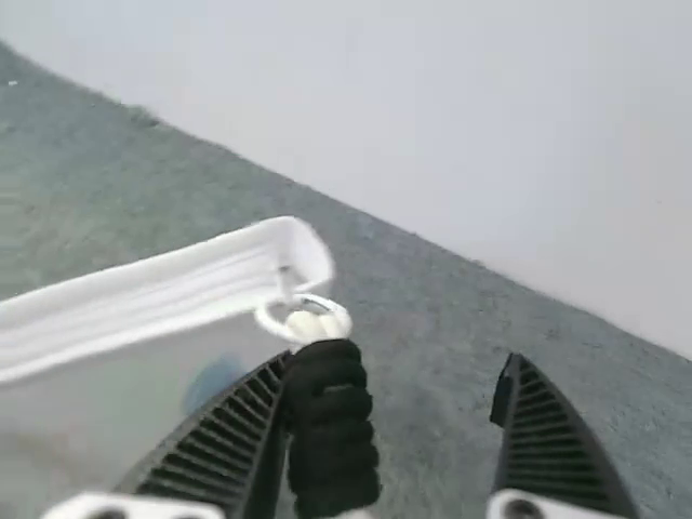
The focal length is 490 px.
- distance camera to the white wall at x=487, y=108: 0.391 metres
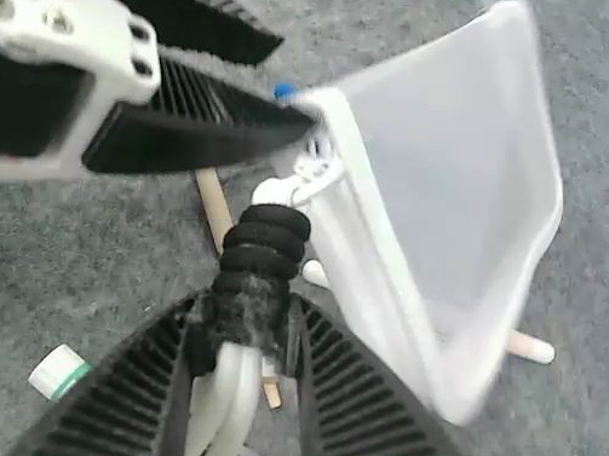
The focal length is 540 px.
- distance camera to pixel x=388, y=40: 0.343 metres
